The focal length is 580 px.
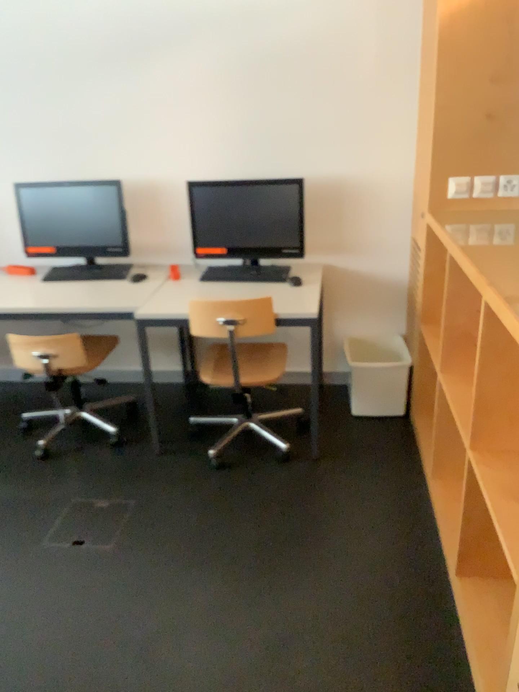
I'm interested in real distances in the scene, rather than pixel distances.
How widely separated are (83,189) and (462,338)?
6.64ft

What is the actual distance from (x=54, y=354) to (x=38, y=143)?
120cm

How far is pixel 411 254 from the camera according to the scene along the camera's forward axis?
113 inches

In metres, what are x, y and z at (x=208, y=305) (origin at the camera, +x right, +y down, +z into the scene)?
(-0.21, -0.14, 2.48)

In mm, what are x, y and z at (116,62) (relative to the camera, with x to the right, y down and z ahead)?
(-716, -1392, 2941)

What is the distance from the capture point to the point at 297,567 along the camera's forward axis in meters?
2.07

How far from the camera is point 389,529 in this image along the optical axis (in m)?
2.23

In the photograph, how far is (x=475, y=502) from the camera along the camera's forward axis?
1.86 metres

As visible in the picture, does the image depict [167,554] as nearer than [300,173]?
Yes

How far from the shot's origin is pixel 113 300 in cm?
277

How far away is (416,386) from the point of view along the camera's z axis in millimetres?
2949

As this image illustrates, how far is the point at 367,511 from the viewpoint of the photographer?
2.34m

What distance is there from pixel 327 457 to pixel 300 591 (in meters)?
0.84

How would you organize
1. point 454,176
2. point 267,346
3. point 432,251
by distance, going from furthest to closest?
1. point 267,346
2. point 432,251
3. point 454,176

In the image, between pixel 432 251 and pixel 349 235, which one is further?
pixel 349 235

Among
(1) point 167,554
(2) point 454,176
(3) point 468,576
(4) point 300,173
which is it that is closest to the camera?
(3) point 468,576

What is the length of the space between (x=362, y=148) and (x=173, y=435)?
174 centimetres

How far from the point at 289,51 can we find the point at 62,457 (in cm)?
224

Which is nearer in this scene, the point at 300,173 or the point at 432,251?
the point at 432,251

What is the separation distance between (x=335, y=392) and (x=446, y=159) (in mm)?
1498

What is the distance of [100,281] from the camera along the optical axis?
9.95 ft

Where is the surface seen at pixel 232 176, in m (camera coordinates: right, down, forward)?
(-0.14, -0.86, 3.09)

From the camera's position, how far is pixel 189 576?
81.4 inches
